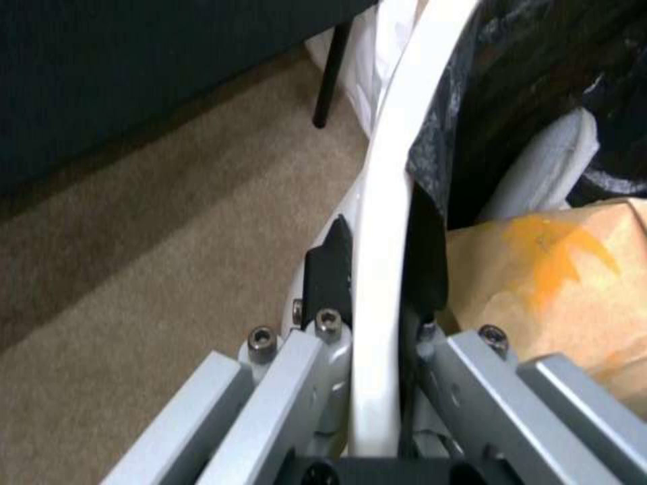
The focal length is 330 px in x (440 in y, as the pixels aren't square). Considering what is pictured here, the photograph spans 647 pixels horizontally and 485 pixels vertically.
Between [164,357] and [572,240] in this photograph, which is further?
[164,357]

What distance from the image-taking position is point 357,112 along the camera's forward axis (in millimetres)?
681

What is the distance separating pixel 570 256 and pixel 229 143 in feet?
1.741

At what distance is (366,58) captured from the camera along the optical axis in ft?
1.899

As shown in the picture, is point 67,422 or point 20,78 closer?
point 20,78

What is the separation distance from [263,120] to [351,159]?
17.7cm

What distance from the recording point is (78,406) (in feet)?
1.238

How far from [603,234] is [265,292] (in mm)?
412

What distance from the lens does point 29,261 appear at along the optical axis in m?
0.419

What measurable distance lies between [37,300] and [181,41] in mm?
319

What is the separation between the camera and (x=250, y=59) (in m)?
0.368

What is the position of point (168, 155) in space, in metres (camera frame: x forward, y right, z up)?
(0.534, -0.253, 0.106)

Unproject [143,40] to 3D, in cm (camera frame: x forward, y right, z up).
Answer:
(26.7, -14.7, 12.4)

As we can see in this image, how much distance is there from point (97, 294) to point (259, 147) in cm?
30.5

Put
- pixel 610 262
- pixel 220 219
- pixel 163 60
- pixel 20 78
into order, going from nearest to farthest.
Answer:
pixel 610 262, pixel 20 78, pixel 163 60, pixel 220 219

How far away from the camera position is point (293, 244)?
0.537m

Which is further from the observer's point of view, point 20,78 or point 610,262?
point 20,78

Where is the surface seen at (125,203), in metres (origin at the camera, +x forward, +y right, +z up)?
(0.484, -0.293, 0.043)

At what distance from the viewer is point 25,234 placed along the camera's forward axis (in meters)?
0.430

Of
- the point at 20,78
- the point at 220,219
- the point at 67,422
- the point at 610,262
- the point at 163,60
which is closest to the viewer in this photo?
the point at 610,262

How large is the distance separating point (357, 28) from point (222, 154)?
0.956 feet

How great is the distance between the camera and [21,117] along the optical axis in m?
0.232

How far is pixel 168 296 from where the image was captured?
0.453 m
